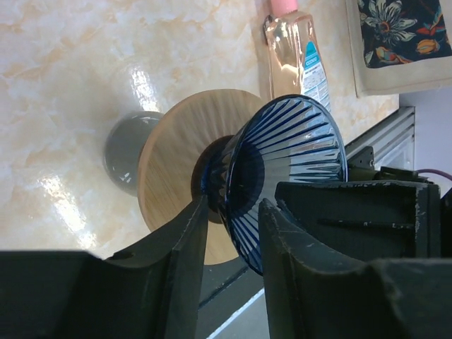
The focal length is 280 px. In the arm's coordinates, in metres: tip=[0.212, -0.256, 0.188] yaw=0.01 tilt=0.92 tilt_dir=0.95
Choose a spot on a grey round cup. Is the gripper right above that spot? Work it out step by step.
Grey round cup: pixel (128, 151)
Spot straight below the gripper: (202, 194)
Error right in the picture ≈ -0.002 m
Error up in the picture ≈ 0.016 m
Picture right, in the arm's axes = (cos(yaw), sin(yaw)) = (cos(0.01), sin(0.01)) = (1.000, 0.010)
Picture up, in the arm's axes = (-sin(yaw), cos(yaw)) = (-0.010, 1.000)
Move = error right × picture right + error up × picture up = -0.002 × (1.000, 0.010) + 0.016 × (-0.010, 1.000) = (-0.002, 0.016) m
Target = tip + move = (0.212, -0.256) + (-0.002, 0.016) = (0.210, -0.240) m
Distance to move = √((-0.002)² + 0.016²) = 0.016 m
Lined up (within 0.02 m)? 0.016 < 0.02, so yes
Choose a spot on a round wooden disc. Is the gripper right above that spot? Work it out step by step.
Round wooden disc: pixel (180, 162)
Spot straight below the gripper: (202, 194)
Error right in the picture ≈ -0.013 m
Error up in the picture ≈ 0.021 m
Picture right, in the arm's axes = (cos(yaw), sin(yaw)) = (cos(0.01), sin(0.01)) = (1.000, 0.010)
Picture up, in the arm's axes = (-sin(yaw), cos(yaw)) = (-0.010, 1.000)
Move = error right × picture right + error up × picture up = -0.013 × (1.000, 0.010) + 0.021 × (-0.010, 1.000) = (-0.013, 0.021) m
Target = tip + move = (0.212, -0.256) + (-0.013, 0.021) = (0.199, -0.235) m
Distance to move = √((-0.013)² + 0.021²) = 0.025 m
Lined up (within 0.02 m)? 0.025 ≥ 0.02, so no
